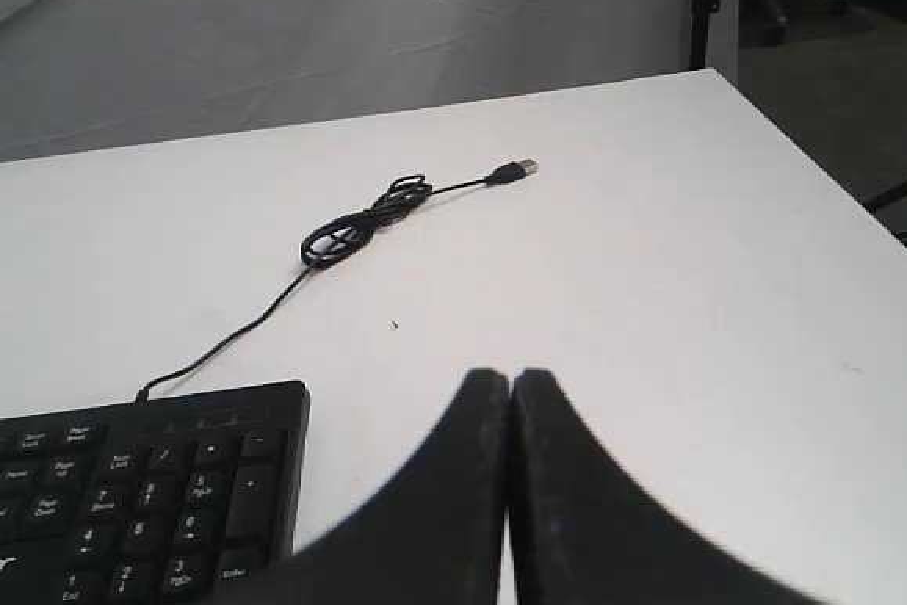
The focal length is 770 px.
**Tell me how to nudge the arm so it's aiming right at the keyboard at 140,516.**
12.9 centimeters left; 11.3 centimeters down

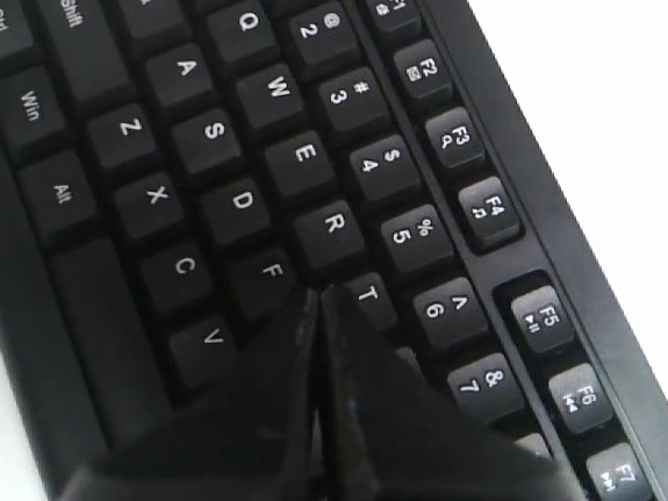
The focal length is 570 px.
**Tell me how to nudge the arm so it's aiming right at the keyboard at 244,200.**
1.8 centimeters left; 2.4 centimeters up

